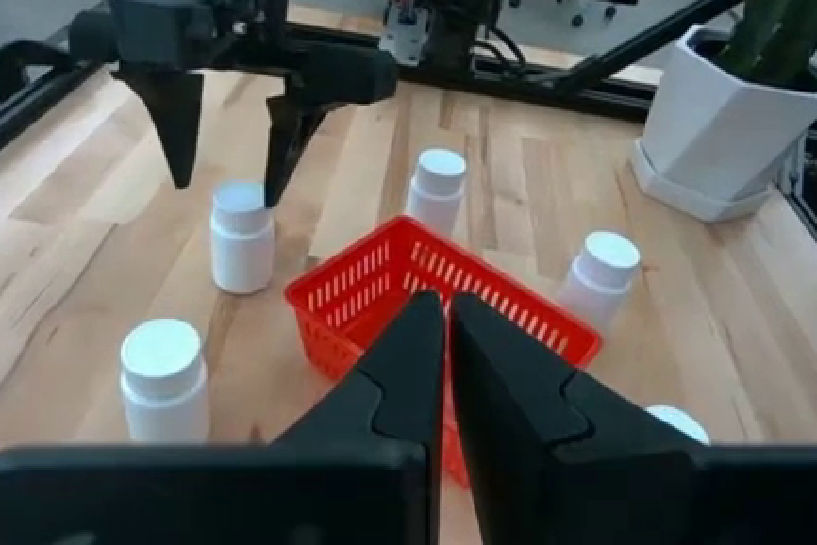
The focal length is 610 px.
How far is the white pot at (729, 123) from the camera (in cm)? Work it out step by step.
Real span ~ 11.7 cm
Edge pixels: (656, 96), (786, 151)
Span in pixels = sqrt((786 - 656)**2 + (151 - 96)**2) = 141 px
Depth = focal length * real span / span in pixels = 610 * 11.7 / 141 = 50.6 cm
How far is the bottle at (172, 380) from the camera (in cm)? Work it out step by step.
Real span ~ 3.8 cm
Edge pixels: (121, 380), (206, 380)
Span in pixels = 206 - 121 = 85 px
Depth = focal length * real span / span in pixels = 610 * 3.8 / 85 = 27.3 cm
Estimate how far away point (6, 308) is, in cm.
37.7
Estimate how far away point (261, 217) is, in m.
0.386
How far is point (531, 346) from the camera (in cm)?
8.1
